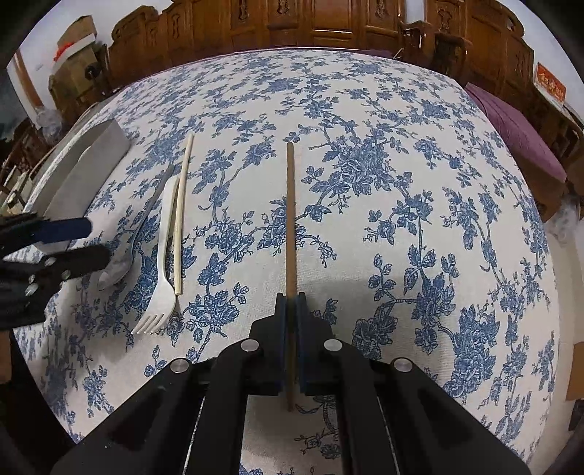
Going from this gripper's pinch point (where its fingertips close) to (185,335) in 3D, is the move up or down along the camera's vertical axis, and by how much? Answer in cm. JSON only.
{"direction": "down", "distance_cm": 2.0}

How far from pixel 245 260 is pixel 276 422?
10.4cm

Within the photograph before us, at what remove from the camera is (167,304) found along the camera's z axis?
132 mm

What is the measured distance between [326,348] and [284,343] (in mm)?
17

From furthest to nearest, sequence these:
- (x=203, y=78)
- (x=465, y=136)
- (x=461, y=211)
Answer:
(x=203, y=78), (x=465, y=136), (x=461, y=211)

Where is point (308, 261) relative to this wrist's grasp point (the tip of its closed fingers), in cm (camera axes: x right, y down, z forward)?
(1.0, -2.7, 1.3)

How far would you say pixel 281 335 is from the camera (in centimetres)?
8.8

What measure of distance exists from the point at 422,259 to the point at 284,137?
0.166 metres

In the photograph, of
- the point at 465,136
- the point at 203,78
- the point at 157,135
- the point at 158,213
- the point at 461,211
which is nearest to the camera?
the point at 461,211

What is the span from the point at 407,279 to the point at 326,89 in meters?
0.276

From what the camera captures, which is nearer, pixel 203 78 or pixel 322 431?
pixel 322 431

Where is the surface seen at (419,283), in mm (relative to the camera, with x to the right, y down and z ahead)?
(84, 24, 128)

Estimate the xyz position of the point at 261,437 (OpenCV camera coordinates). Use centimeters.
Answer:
(-1.6, 10.8, 9.2)

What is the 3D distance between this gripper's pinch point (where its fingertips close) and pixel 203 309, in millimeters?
57

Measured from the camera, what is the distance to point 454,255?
132 millimetres

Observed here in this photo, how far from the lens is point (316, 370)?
7.1 centimetres

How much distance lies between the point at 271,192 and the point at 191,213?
0.222 feet

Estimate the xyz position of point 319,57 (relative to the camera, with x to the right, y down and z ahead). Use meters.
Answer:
(0.062, -0.403, 0.352)

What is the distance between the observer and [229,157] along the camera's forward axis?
0.198 m

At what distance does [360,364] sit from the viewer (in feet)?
0.225

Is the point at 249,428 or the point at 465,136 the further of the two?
the point at 465,136

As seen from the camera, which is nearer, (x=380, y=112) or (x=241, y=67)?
(x=380, y=112)

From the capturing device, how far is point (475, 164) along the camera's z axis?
17.6 cm

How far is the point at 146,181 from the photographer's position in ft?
0.655

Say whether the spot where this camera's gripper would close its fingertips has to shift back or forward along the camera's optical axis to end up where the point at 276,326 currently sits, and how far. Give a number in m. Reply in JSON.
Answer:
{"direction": "back", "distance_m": 0.035}

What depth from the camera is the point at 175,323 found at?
0.128 metres

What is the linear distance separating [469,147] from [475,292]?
0.191 meters
